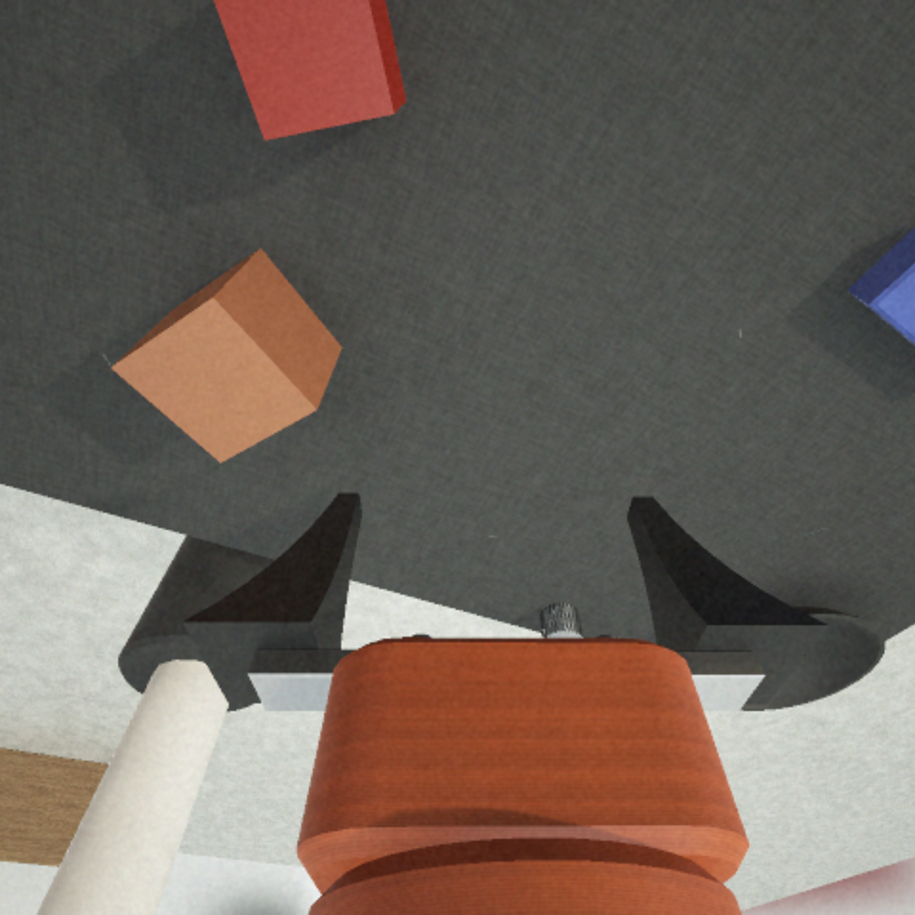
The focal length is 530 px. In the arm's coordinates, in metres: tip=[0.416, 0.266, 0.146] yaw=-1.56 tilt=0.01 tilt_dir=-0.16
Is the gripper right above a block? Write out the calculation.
Block: pixel (313, 61)
Spot straight below the gripper: (487, 366)
Offset right in the image ~ -0.046 m
Offset up in the image ~ 0.100 m
Image right, in the arm's axes = (cos(yaw), sin(yaw)) = (cos(-1.56), sin(-1.56)) = (0.011, -1.000)
Image up, in the arm's axes = (-sin(yaw), cos(yaw)) = (1.000, 0.011)
Move = offset right * image right + offset up * image up = -0.046 * (0.011, -1.000) + 0.100 * (1.000, 0.011) = (0.099, 0.047) m
Goal = tip + move = (0.416, 0.266) + (0.099, 0.047) = (0.515, 0.313) m
Length of the move = sqrt(0.099**2 + 0.047**2) = 0.110 m
Lined up (within 0.02 m)? 0.110 >= 0.02, so no
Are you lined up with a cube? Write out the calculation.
Cube: pixel (235, 359)
Spot straight below the gripper: (487, 366)
Offset right in the image ~ -0.080 m
Offset up in the image ~ 0.026 m
Image right, in the arm's axes = (cos(yaw), sin(yaw)) = (cos(-1.56), sin(-1.56)) = (0.011, -1.000)
Image up, in the arm's axes = (-sin(yaw), cos(yaw)) = (1.000, 0.011)
Move = offset right * image right + offset up * image up = -0.080 * (0.011, -1.000) + 0.026 * (1.000, 0.011) = (0.025, 0.080) m
Goal = tip + move = (0.416, 0.266) + (0.025, 0.080) = (0.441, 0.346) m
Length of the move = sqrt(0.025**2 + 0.080**2) = 0.084 m
Lined up (within 0.02 m)? 0.084 >= 0.02, so no
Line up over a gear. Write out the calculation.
Gear: pixel (561, 622)
Spot straight below the gripper: (487, 366)
Offset right in the image ~ 0.048 m
Offset up in the image ~ -0.159 m
Image right, in the arm's axes = (cos(yaw), sin(yaw)) = (cos(-1.56), sin(-1.56)) = (0.011, -1.000)
Image up, in the arm's axes = (-sin(yaw), cos(yaw)) = (1.000, 0.011)
Move = offset right * image right + offset up * image up = 0.048 * (0.011, -1.000) + (-0.159) * (1.000, 0.011) = (-0.158, -0.050) m
Goal = tip + move = (0.416, 0.266) + (-0.158, -0.050) = (0.258, 0.216) m
Length of the move = sqrt((-0.158)**2 + (-0.050)**2) = 0.166 m
Lined up before the move (within 0.02 m)? 0.166 >= 0.02, so no
